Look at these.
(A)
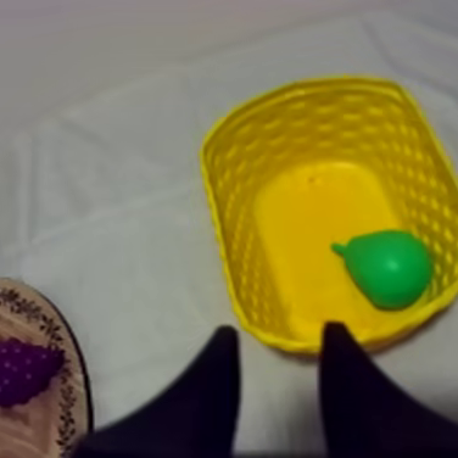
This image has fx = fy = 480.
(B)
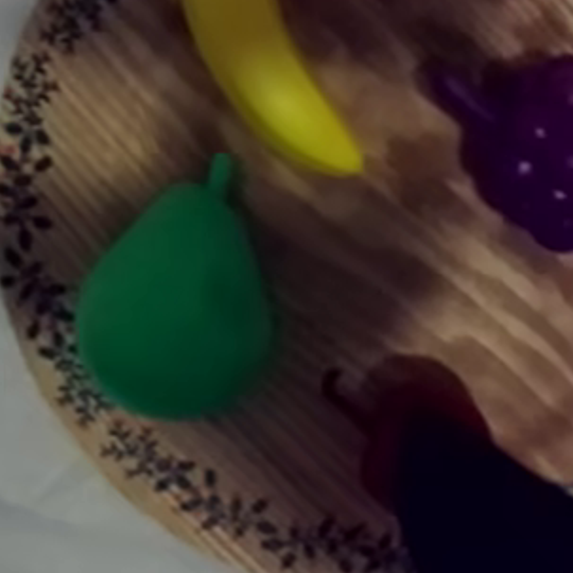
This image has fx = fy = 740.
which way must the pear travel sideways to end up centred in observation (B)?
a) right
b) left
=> a)
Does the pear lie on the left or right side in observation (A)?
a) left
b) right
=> b)
